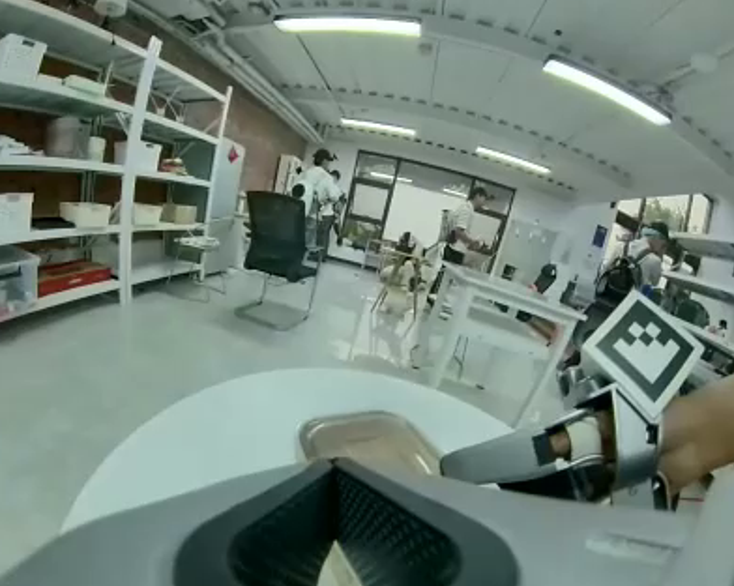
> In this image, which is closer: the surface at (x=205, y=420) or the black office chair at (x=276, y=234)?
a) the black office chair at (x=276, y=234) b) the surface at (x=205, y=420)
b) the surface at (x=205, y=420)
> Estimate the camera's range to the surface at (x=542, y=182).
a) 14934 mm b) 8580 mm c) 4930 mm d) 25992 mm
c) 4930 mm
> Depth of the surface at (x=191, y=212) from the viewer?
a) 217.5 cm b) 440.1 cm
a) 217.5 cm
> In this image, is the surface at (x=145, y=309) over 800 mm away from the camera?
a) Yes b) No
a) Yes
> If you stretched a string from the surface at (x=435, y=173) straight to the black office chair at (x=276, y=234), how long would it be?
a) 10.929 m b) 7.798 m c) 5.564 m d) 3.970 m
d) 3.970 m
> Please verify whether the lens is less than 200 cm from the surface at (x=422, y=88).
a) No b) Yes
a) No
